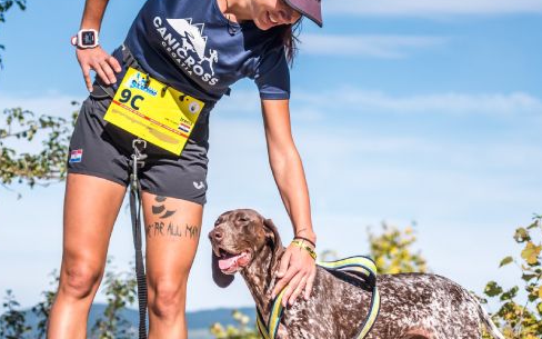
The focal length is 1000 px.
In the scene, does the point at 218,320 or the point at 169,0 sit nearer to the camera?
the point at 169,0

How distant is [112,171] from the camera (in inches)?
181

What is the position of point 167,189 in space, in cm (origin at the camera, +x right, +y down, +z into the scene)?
(-48, 9, 468)

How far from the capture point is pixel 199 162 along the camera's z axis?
4.77 metres

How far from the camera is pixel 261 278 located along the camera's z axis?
4902 mm

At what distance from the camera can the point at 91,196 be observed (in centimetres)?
456

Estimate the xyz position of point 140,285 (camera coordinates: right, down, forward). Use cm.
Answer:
(-60, 53, 459)

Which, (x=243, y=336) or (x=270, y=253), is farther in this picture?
(x=243, y=336)

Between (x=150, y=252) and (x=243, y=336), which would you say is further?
(x=243, y=336)

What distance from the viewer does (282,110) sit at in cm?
480

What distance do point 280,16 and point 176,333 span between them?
1582 millimetres

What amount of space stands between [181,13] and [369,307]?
178 centimetres

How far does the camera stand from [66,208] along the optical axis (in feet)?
15.1

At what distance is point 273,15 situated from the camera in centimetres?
440

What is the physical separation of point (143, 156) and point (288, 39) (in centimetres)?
87

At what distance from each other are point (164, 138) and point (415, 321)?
1.67m

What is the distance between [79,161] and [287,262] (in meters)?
1.06

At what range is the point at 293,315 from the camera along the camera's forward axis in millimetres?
4823

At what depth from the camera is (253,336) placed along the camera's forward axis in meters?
11.3

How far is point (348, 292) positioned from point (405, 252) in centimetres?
686

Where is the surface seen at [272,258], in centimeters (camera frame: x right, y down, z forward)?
(1, 44, 488)
